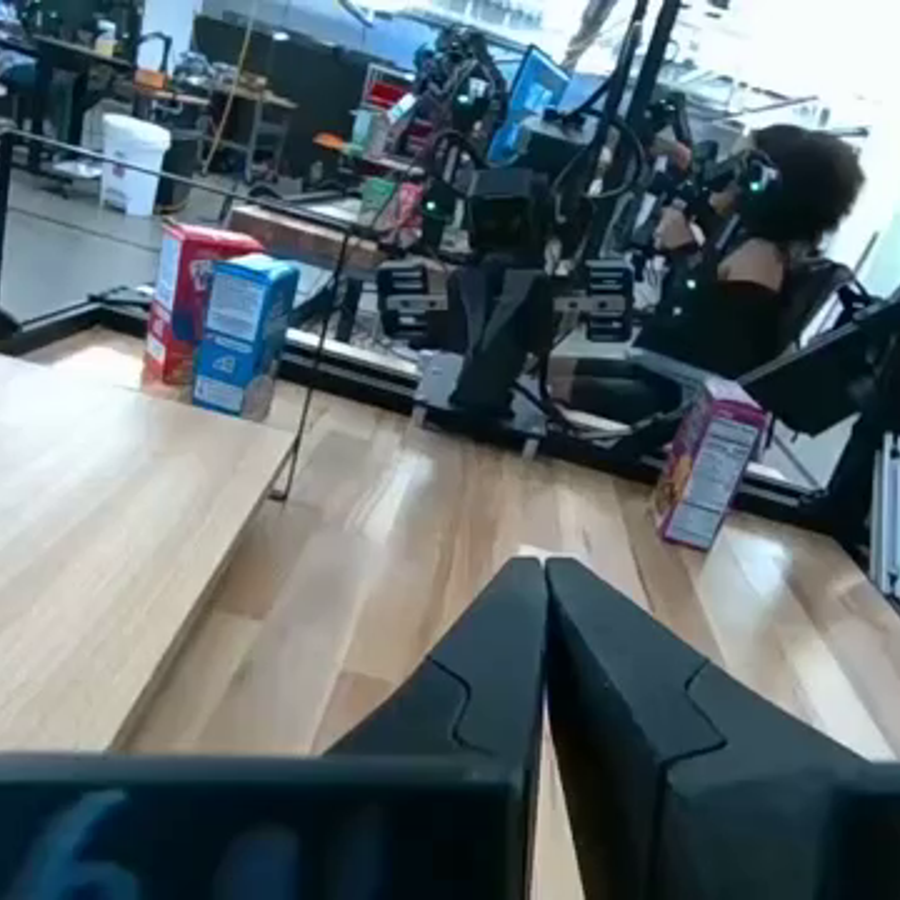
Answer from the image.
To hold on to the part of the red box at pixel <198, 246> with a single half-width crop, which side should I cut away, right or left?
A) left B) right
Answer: B) right
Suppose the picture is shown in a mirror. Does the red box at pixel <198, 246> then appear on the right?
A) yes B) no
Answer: A) yes
